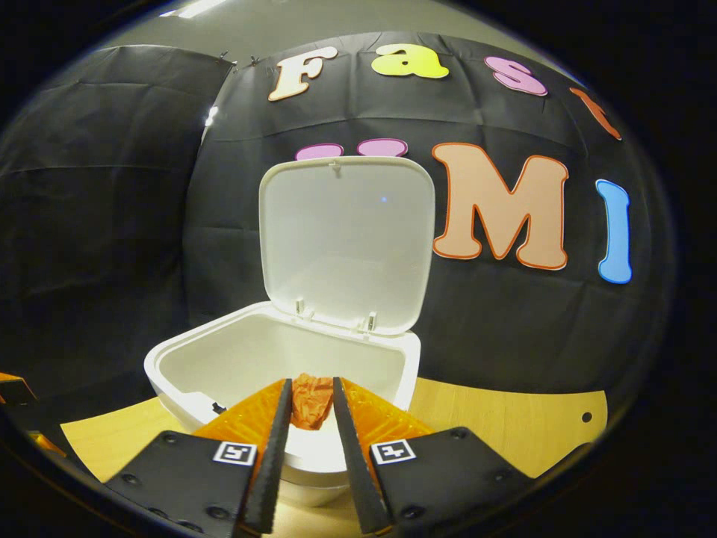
Let me know the depth of the spot at [149, 302]. Answer in a sentence. The spot at [149, 302] has a depth from the camera of 67.4 cm.
Which is at less depth: the spot at [231, 237] or the spot at [444, 335]? Answer in a sentence. Of the spot at [231, 237] and the spot at [444, 335], the one in front from the camera's view is the spot at [444, 335].
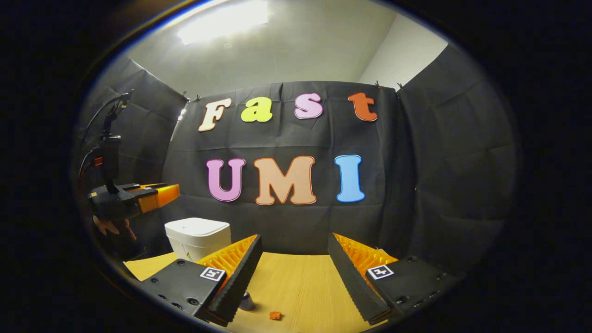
Let me know the depth of the white desktop bin at [198, 237]. Answer in a sentence. The white desktop bin at [198, 237] has a depth from the camera of 33.2 cm.
Which is at less depth: the spot at [288, 180] or the wooden table at [305, 286]? Answer in a sentence. Of the spot at [288, 180] and the wooden table at [305, 286], the one in front from the camera's view is the wooden table at [305, 286].
